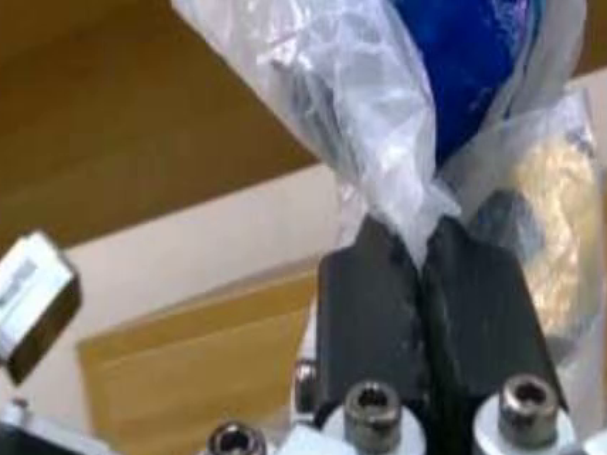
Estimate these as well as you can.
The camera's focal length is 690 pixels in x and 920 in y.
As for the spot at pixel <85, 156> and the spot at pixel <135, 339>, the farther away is the spot at pixel <85, 156>.
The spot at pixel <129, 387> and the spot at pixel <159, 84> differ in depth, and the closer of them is the spot at pixel <129, 387>.
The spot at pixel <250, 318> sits four hundred sixty-six millimetres from the camera.
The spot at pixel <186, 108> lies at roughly seven hundred eighty-four millimetres from the camera.
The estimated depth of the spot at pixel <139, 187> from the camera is eight hundred twenty-eight millimetres.
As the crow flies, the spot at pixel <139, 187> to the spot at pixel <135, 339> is three hundred sixty-eight millimetres.
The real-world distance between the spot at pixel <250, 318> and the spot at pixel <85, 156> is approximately four hundred twenty-three millimetres.
